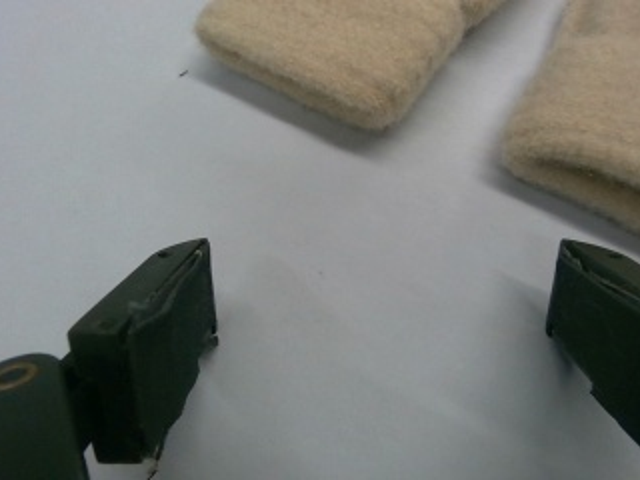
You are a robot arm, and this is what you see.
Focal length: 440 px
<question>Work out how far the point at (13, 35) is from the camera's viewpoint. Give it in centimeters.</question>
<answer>16.1 cm</answer>
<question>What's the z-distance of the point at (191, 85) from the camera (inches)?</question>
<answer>5.7 in</answer>
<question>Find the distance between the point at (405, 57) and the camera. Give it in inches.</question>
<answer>4.7 in</answer>
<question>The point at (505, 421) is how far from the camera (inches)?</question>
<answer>3.6 in</answer>
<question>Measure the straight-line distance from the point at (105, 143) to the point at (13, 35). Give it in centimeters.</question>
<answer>6.9 cm</answer>
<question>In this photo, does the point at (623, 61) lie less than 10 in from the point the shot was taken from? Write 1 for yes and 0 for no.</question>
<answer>1</answer>
